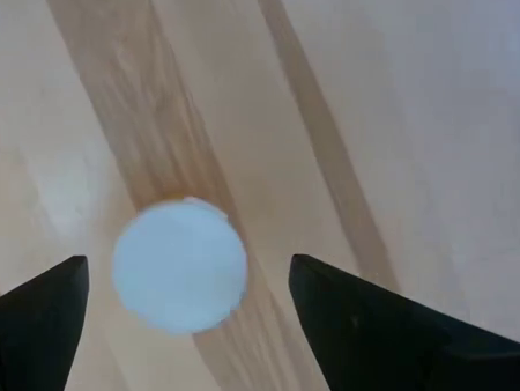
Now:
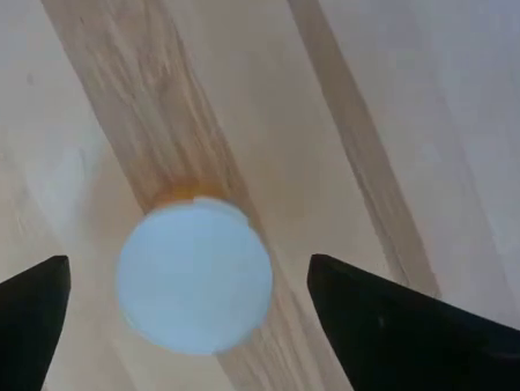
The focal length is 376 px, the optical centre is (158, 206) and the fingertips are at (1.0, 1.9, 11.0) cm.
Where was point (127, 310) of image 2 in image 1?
[123, 292]
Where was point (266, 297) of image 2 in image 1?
[239, 288]
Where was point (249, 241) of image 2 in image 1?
[226, 235]
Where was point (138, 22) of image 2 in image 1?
[142, 46]
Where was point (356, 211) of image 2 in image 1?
[327, 215]
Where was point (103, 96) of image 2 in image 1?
[108, 111]
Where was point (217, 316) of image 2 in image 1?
[198, 298]
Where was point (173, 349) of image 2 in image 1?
[159, 327]
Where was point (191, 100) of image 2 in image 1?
[185, 116]
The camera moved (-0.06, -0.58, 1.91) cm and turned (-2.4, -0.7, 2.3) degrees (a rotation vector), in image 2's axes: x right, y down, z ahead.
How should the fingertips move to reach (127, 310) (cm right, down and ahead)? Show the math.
In image 1: (123, 292)
Lens distortion: small
Without the rotation = (123, 292) rotated by (2.4, 0.7, -2.3) degrees = (131, 277)
Parallax in y = 277 - 310 = -33 px
Pixels from centre = 277 - 206 = 71 px
Depth = (focal length * move down - pixels from centre * move ahead) / parallax = (376 * (-0.58) - 71 * 1.91) / (-33) = (-218.08 - 135.61) / (-33) = -353.69 / (-33) = 10.7 cm
Right of the camera = (x - centre x) * depth / focal length = (127 - 158) * 10.7 / 376 = -0.9 cm
Down from the camera = (y - centre y) * depth / focal length = (310 - 206) * 10.7 / 376 = 3.0 cm
Offset = (right, down, depth) - fingertips = (-0.9, 3.0, 10.7) - (1.0, 1.9, 11.0) = (-1.9, 1.1, -0.3) cm
If I closed now, would that point be between the fingertips? yes
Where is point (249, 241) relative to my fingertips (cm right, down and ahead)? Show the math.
In image 1: (226, 235)
Lens distortion: small
Without the rotation = (226, 235) rotated by (2.4, 0.7, -2.3) degrees = (231, 216)
Parallax in y = 216 - 241 = -25 px
Pixels from centre = 216 - 206 = 10 px
Depth = (focal length * move down - pixels from centre * move ahead) / parallax = (376 * (-0.58) - 10 * 1.91) / (-25) = (-218.08 - 19.1) / (-25) = -237.18 / (-25) = 9.5 cm
Right of the camera = (x - centre x) * depth / focal length = (249 - 158) * 9.5 / 376 = 2.3 cm
Down from the camera = (y - centre y) * depth / focal length = (241 - 206) * 9.5 / 376 = 0.9 cm
Offset = (right, down, depth) - fingertips = (2.3, 0.9, 9.5) - (1.0, 1.9, 11.0) = (1.3, -1.0, -1.5) cm
If I closed now, would that point be between the fingertips? maybe
